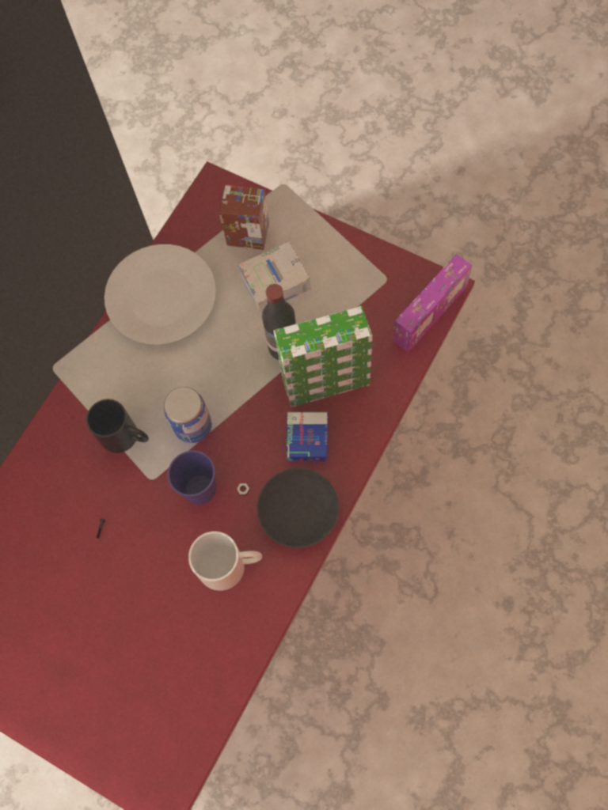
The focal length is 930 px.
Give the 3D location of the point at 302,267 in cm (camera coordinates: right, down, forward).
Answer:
(-0.4, -26.8, 181.4)

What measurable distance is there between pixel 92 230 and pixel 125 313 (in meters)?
0.471

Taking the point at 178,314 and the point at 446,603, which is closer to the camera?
the point at 178,314

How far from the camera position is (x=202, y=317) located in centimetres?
181.3

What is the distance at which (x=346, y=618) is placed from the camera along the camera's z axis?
233.5cm

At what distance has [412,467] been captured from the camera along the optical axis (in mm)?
2465

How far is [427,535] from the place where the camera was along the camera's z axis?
2.400m

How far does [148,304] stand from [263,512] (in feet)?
1.612

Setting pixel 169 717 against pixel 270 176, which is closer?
pixel 169 717

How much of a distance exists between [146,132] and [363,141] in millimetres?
672

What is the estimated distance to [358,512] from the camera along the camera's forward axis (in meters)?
2.429

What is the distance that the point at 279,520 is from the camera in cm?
167.9

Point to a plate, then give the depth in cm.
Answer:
(160,294), 185.1 cm

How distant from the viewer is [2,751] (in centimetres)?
226.3

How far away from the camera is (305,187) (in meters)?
2.784

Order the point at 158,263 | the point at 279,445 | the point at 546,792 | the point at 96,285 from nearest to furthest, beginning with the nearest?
the point at 279,445 < the point at 158,263 < the point at 546,792 < the point at 96,285

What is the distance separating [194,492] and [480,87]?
5.918 ft

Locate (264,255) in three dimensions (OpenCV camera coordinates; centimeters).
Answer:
(-7.9, -29.3, 182.7)
